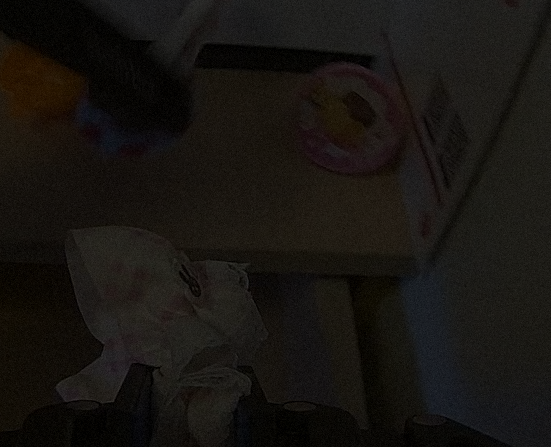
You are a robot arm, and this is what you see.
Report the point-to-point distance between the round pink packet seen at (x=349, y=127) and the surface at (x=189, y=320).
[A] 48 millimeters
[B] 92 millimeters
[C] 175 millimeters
C

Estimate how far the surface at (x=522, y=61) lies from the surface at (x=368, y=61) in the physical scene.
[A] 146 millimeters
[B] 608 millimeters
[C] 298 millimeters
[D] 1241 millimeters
A

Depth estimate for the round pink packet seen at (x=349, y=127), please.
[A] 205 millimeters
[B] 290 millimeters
B

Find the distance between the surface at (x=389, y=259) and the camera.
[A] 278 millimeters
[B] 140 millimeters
A

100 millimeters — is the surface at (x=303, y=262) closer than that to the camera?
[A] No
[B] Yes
A

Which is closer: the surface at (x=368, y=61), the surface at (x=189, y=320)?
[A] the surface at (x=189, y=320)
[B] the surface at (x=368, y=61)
A

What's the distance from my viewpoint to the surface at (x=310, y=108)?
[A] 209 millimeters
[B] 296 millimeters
B

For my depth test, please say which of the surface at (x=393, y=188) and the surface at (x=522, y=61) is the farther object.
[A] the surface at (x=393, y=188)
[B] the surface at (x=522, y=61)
A

